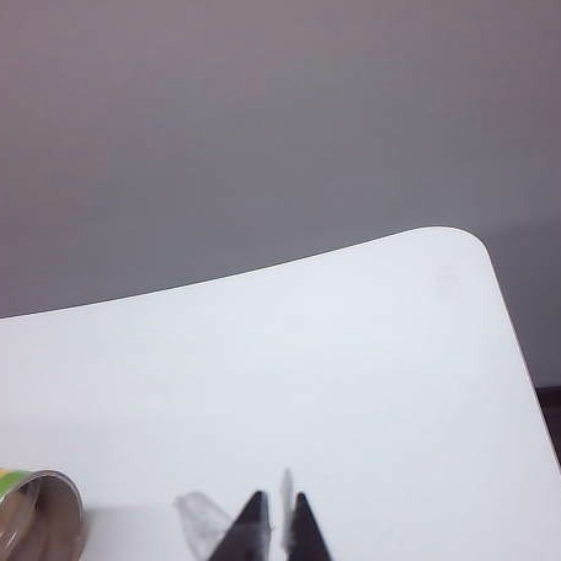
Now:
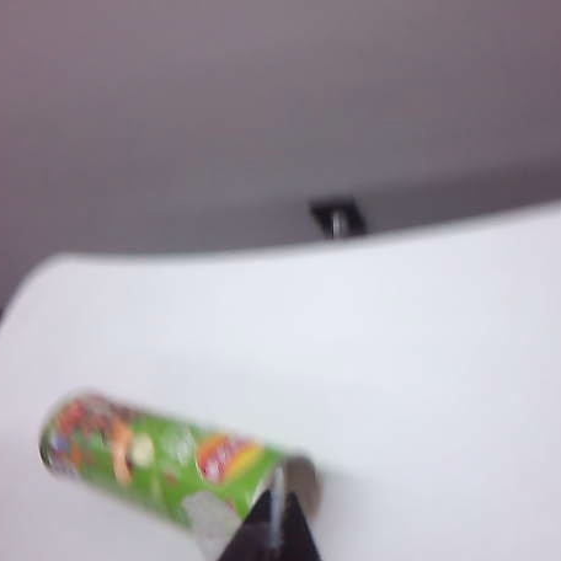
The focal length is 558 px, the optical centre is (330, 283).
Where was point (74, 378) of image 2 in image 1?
out of view
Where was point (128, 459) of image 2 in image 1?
out of view
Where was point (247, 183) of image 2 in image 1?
[64, 286]
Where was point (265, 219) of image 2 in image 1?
hidden
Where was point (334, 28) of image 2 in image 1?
[153, 128]
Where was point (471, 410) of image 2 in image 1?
[257, 419]
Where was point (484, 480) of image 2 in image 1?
[264, 480]
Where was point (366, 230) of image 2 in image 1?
hidden
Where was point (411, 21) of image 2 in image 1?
[225, 125]
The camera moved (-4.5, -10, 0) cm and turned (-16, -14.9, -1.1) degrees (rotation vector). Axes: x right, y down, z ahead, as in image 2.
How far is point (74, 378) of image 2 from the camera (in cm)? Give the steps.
Match in image 1: out of view, so can't triangulate
Estimated depth ≈ 54.9 cm
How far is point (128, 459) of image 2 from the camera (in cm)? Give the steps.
Match in image 1: out of view, so can't triangulate
Estimated depth ≈ 37.5 cm
